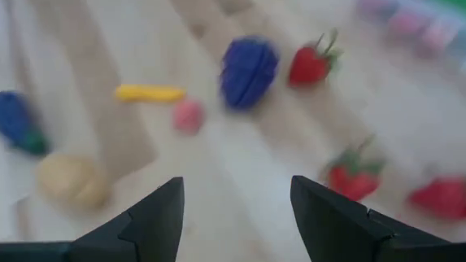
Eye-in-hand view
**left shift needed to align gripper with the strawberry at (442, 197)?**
No

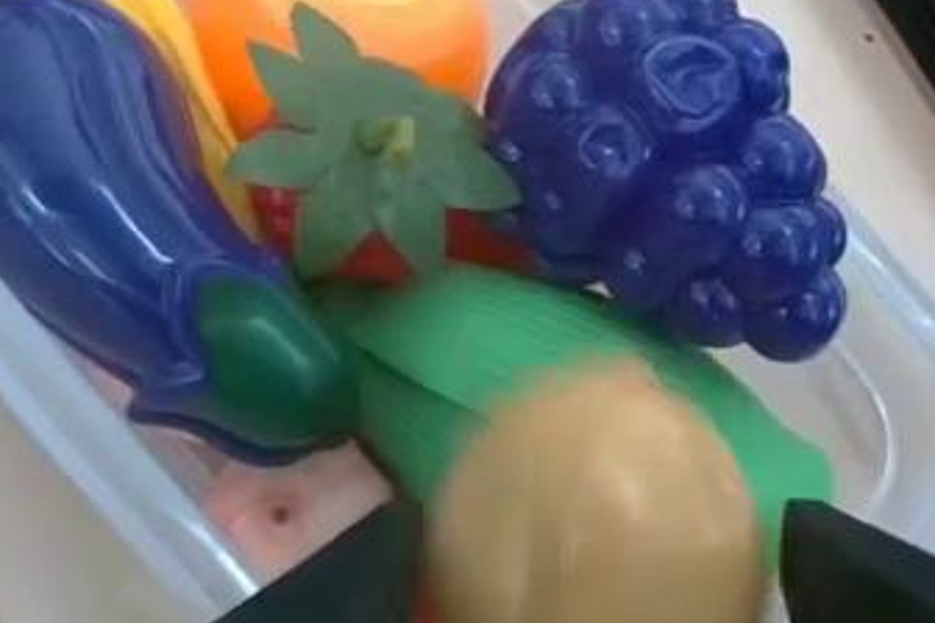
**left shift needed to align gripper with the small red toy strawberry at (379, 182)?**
Yes

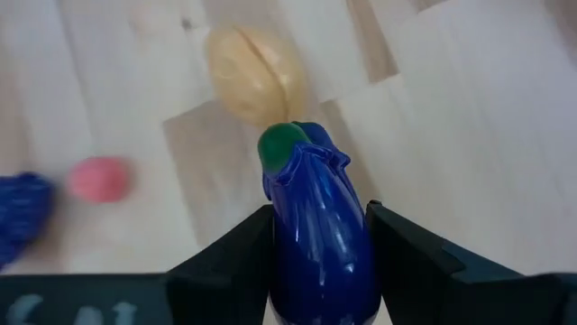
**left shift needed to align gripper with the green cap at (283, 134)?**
Yes

